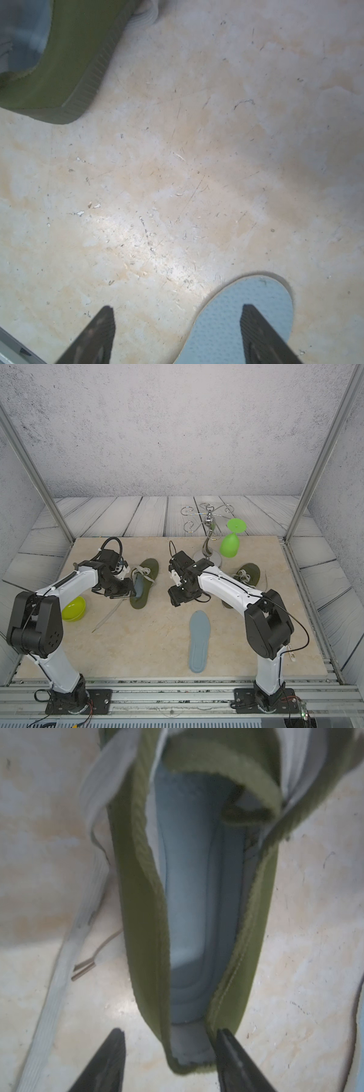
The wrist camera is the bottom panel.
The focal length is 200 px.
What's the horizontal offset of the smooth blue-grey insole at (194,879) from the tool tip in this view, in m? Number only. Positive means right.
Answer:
0.021
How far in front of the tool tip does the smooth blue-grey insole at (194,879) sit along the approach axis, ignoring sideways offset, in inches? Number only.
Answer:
2.7
